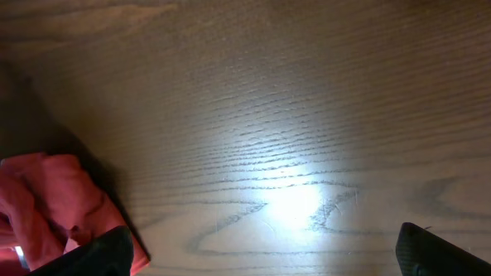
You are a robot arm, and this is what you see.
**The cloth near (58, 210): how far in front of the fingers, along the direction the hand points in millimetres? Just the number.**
128

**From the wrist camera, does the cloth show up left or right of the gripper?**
left

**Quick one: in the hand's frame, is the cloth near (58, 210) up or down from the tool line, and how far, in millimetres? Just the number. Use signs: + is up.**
-85

